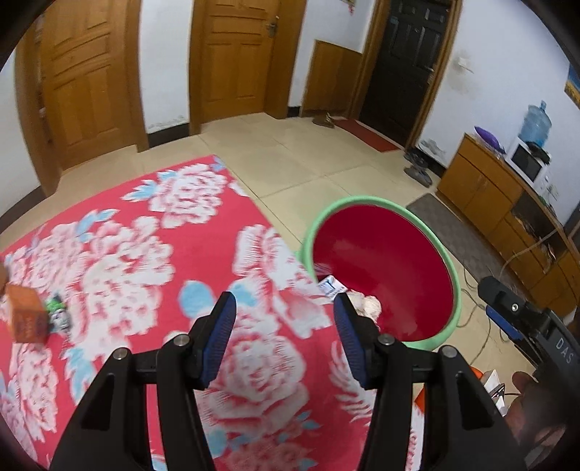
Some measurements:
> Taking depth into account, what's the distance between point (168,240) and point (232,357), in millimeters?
143
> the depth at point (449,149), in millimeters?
1585
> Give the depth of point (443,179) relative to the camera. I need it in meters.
1.360
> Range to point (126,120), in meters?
1.218
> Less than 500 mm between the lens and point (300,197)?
no
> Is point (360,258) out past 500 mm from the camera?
no
